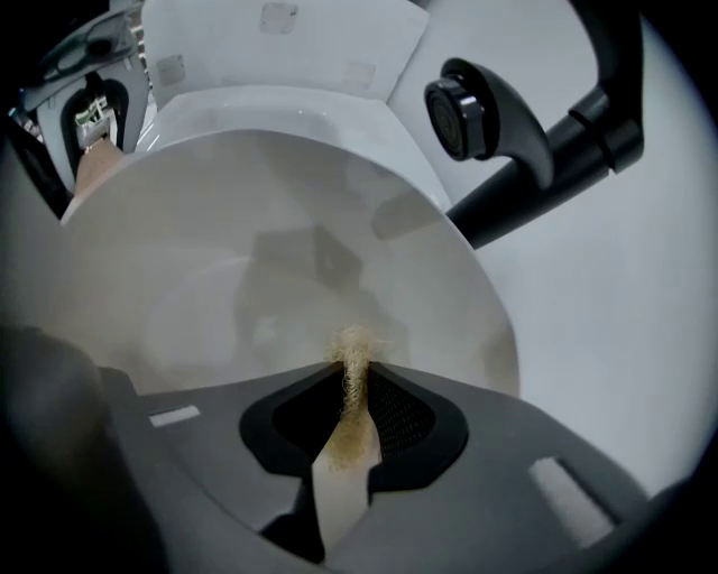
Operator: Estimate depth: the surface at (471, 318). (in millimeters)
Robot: 95 mm
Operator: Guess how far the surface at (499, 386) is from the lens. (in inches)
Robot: 3.0 in
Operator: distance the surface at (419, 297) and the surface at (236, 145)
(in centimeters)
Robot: 17.4 cm
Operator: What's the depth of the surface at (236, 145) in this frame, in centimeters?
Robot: 8.4 cm
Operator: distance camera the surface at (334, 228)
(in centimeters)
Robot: 12.9 cm
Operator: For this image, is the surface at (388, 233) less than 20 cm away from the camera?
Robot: yes
